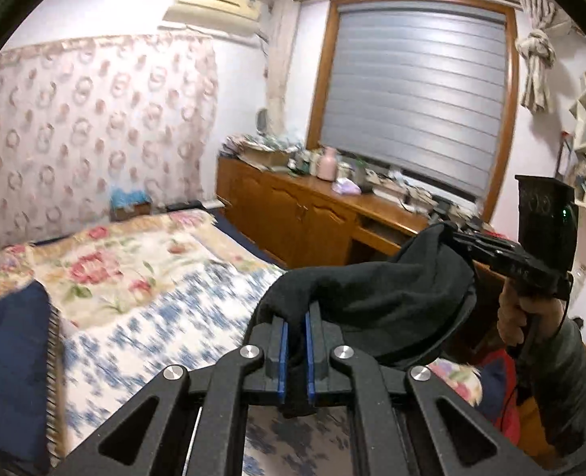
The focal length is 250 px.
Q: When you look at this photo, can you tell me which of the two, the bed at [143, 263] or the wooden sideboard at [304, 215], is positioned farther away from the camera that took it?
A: The wooden sideboard is more distant.
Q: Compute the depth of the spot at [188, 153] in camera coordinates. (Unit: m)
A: Looks like 1.836 meters.
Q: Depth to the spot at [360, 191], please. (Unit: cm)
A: It's 148.1 centimeters away.
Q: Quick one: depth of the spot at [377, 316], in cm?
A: The spot at [377, 316] sits about 12.7 centimeters away.
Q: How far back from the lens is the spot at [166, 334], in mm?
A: I'd estimate 355 millimeters.
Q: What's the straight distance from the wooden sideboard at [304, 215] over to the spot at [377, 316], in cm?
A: Estimated: 140.2 centimeters.
